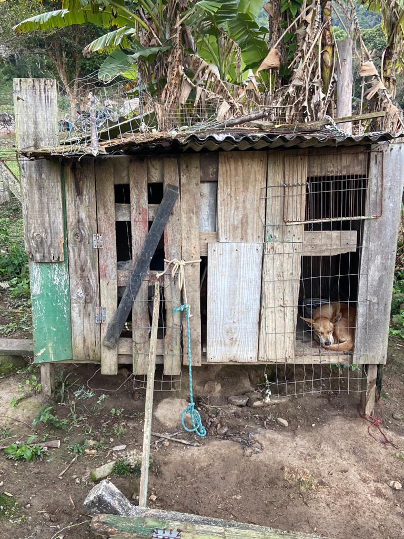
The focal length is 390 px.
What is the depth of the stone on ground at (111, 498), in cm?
254.9
